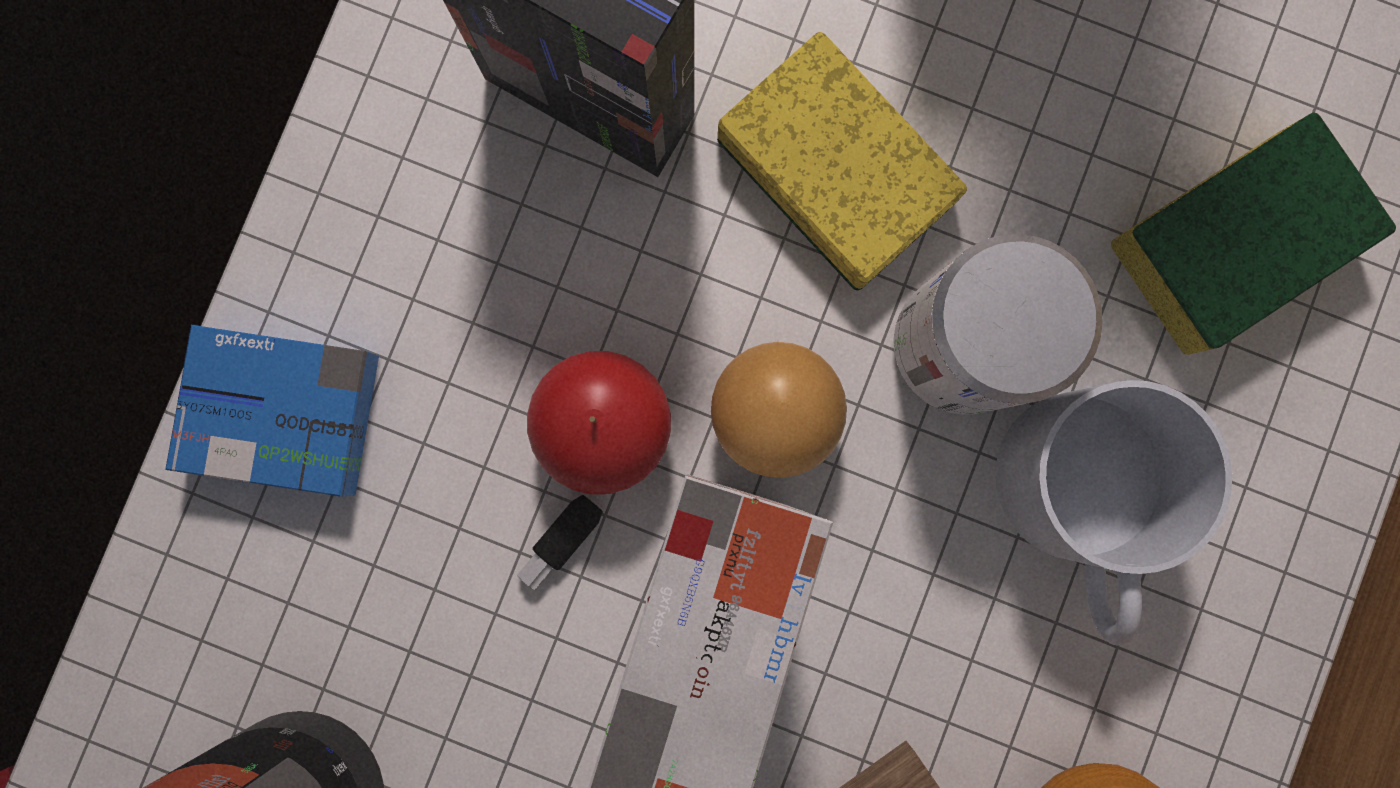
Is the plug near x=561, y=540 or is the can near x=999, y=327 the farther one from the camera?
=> plug
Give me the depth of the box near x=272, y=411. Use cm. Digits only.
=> 59.8
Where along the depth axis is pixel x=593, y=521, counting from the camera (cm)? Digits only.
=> 61.1
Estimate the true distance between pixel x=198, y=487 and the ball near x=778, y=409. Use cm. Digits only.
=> 30.5
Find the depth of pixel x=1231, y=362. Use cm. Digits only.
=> 63.0
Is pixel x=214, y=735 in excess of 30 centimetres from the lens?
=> yes
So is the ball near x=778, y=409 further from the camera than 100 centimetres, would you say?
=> no
